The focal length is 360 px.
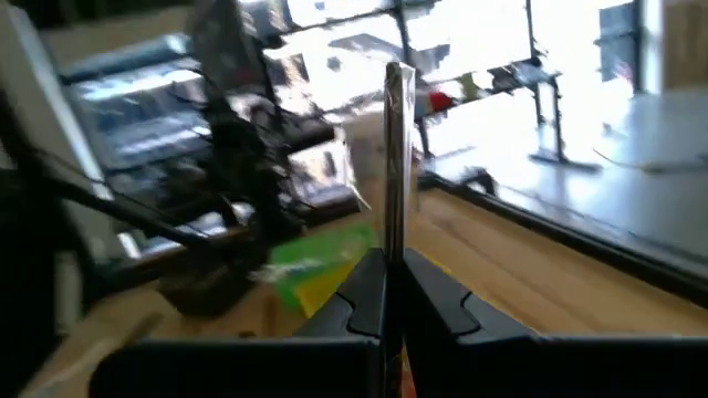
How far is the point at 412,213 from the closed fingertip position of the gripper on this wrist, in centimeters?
54.0

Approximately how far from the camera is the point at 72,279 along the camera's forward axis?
621 mm

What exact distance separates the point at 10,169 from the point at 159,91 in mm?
2684

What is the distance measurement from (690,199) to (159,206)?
101.49 inches

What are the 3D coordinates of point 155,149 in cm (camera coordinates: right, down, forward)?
(-173.7, -42.4, 301.4)

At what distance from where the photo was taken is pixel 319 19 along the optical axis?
128.82 inches

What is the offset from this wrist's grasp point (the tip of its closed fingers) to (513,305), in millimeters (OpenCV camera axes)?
(155, 96, 280)

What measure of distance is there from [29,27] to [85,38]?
325 millimetres

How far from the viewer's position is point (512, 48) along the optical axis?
361.2 centimetres

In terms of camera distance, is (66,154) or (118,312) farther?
(66,154)

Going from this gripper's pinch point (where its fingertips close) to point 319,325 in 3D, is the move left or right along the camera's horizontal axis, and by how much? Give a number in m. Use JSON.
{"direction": "left", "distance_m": 0.018}

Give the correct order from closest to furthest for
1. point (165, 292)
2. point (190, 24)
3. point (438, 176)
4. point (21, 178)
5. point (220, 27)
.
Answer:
1. point (165, 292)
2. point (21, 178)
3. point (438, 176)
4. point (220, 27)
5. point (190, 24)

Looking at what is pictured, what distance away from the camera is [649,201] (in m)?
2.065

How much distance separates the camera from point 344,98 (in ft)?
11.506

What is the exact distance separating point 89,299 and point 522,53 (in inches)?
158.30

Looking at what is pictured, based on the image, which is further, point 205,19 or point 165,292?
point 205,19

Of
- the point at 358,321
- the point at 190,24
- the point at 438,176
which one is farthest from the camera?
the point at 190,24

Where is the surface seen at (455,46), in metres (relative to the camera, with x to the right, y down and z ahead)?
(0.931, -1.522, 3.563)

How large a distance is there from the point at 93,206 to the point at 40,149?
12.1 cm

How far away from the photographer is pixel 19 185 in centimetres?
60.3

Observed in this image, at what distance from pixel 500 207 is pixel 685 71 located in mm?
3985

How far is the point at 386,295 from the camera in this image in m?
0.077

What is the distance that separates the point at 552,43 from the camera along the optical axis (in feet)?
11.585

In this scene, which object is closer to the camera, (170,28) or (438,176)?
(438,176)

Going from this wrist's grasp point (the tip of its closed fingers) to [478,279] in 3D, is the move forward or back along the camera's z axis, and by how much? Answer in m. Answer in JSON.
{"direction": "forward", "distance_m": 0.341}

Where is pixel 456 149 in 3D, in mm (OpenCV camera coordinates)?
(957, -508, 3636)

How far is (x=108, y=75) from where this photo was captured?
273.3 centimetres
